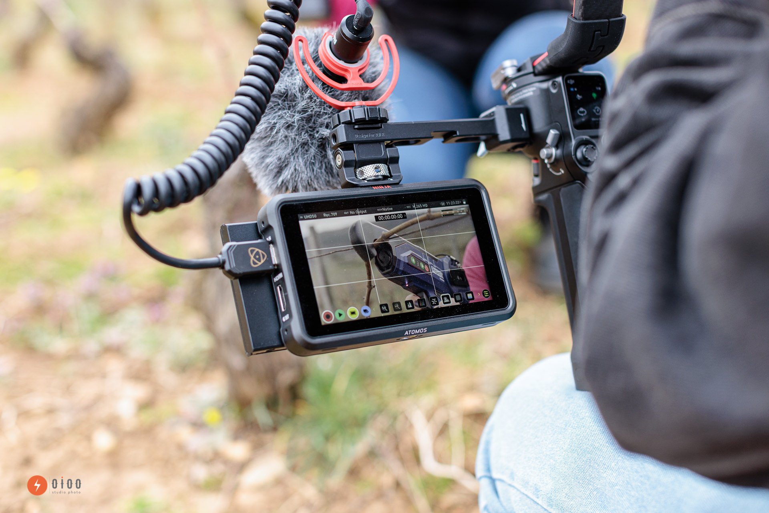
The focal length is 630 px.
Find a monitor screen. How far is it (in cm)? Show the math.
Location: (395, 260)
Edge pixels: (292, 261), (495, 258)
Span in pixels = √((495 − 292)² + (261 − 258)²) = 203 px
Physical span ≈ 12.0 cm
Distance = focal length × physical span ÷ span in pixels = 630 × 12.0 ÷ 203 = 37.2 cm
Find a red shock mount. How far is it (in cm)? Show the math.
Location: (346, 71)
Edge pixels: (296, 64), (397, 77)
Span in pixels = √((397 − 296)² + (77 − 64)²) = 102 px
Physical span ≈ 6.1 cm
Distance = focal length × physical span ÷ span in pixels = 630 × 6.1 ÷ 102 = 37.7 cm
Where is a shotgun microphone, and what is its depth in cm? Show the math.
Location: (303, 123)
Edge pixels: (269, 195), (363, 1)
Span in pixels = √((363 − 269)² + (195 − 1)²) = 216 px
Physical span ≈ 13.4 cm
Distance = focal length × physical span ÷ span in pixels = 630 × 13.4 ÷ 216 = 39.1 cm
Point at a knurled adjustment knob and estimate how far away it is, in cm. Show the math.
Location: (360, 116)
Edge pixels: (331, 118), (387, 113)
Span in pixels = √((387 − 331)² + (118 − 113)²) = 56 px
Physical span ≈ 3.3 cm
Distance = focal length × physical span ÷ span in pixels = 630 × 3.3 ÷ 56 = 37.1 cm
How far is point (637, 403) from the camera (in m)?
0.248
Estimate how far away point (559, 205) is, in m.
0.406
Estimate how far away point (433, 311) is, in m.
0.372
